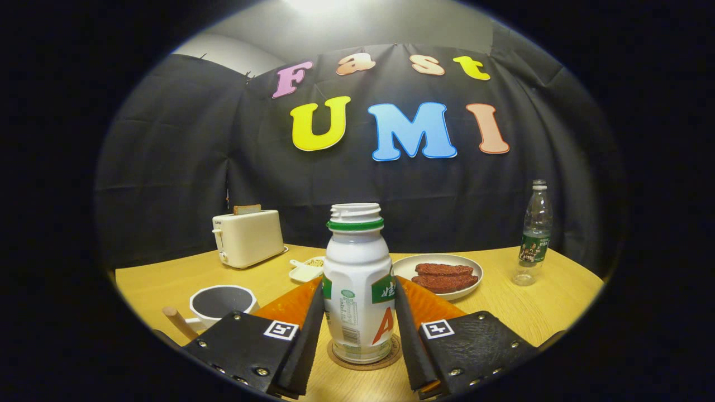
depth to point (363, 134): 66 cm
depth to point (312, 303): 10 cm
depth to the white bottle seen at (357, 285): 10 cm
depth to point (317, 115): 69 cm
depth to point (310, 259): 43 cm
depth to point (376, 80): 61 cm
